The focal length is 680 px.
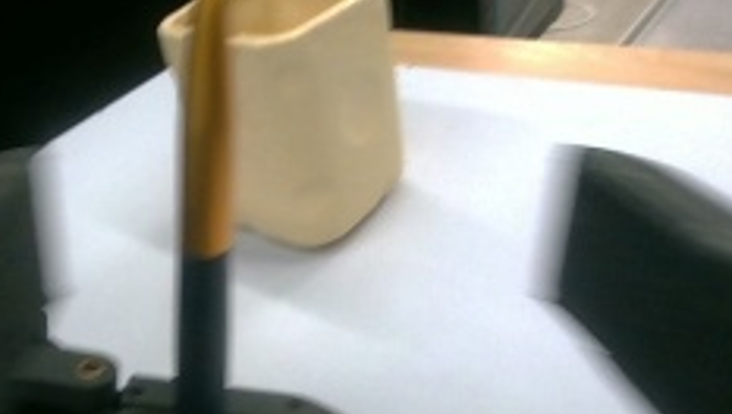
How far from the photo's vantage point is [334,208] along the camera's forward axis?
0.316 meters

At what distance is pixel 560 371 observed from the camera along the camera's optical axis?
25.9cm

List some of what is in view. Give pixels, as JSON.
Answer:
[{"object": "pen", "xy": [205, 167]}]

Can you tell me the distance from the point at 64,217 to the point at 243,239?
126 mm

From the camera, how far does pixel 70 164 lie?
1.461ft

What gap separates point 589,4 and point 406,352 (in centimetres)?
234.7

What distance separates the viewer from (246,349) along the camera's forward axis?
28.4cm

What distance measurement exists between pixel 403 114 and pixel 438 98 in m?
0.028

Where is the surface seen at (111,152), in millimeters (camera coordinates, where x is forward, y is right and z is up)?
(451, -176, 38)

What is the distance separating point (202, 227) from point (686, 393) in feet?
0.195

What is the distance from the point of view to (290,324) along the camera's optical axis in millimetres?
293

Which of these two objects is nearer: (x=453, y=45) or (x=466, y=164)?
(x=466, y=164)

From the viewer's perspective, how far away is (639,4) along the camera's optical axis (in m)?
2.325

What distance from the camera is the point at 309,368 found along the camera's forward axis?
0.892ft

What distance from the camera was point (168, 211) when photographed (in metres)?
0.379

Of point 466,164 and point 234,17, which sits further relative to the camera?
point 466,164

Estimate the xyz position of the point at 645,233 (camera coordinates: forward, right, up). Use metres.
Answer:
(0.084, 0.031, -0.003)

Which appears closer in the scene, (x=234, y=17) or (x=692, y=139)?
(x=234, y=17)
